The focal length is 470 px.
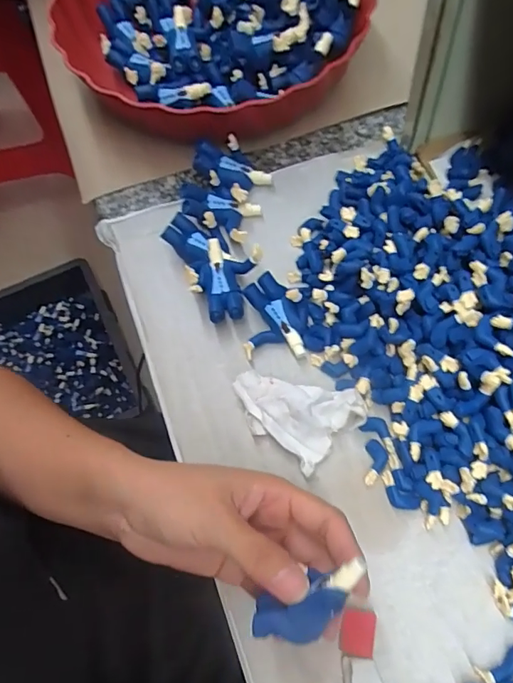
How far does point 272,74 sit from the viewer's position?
40.9 cm

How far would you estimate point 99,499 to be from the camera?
24.3 centimetres

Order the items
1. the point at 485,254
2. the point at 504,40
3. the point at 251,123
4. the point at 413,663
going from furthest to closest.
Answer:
the point at 251,123, the point at 504,40, the point at 485,254, the point at 413,663

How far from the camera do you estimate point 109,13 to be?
455 mm

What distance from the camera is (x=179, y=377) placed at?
0.320 meters

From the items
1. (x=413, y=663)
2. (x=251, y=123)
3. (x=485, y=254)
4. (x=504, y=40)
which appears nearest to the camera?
(x=413, y=663)

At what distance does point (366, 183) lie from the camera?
14.28 inches

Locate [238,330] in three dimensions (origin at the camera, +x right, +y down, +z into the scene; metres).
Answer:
(-0.010, -0.003, 0.332)

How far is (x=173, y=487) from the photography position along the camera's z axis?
0.223m

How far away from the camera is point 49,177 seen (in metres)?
1.343

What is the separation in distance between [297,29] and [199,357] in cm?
25.0

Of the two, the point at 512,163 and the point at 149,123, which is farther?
the point at 149,123

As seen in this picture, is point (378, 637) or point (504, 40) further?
point (504, 40)

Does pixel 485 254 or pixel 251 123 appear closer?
pixel 485 254

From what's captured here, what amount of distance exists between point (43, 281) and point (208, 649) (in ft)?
3.475

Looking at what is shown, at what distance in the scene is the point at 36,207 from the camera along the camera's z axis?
1.394 meters

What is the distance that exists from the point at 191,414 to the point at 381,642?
0.178 meters

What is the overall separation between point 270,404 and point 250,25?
30.7 cm

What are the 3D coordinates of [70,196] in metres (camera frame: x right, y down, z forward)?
(-0.478, -0.357, 1.370)

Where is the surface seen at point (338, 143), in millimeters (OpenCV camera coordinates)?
(68, -151, 401)

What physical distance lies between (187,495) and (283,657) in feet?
0.368

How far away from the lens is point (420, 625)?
232 mm

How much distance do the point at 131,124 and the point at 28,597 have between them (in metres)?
0.349
